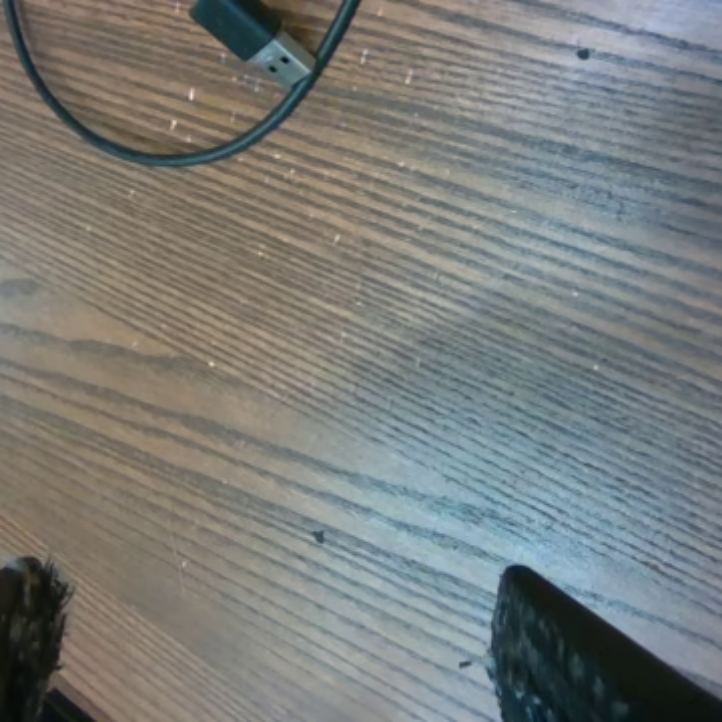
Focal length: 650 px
gripper tip distance to the grey connector at x=283, y=59 (inches) ... 5.0
